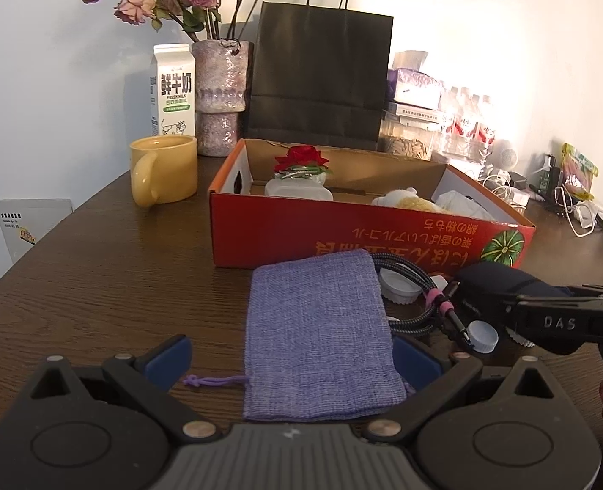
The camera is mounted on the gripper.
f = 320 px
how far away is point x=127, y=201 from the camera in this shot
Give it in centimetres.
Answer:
about 39.1cm
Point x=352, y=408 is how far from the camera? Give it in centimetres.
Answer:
about 15.0cm
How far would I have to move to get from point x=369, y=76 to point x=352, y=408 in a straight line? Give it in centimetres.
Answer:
about 56.9cm
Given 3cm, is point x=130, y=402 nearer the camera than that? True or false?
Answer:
false
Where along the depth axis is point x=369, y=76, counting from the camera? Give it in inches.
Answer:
about 20.9in
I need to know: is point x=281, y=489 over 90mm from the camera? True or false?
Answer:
false
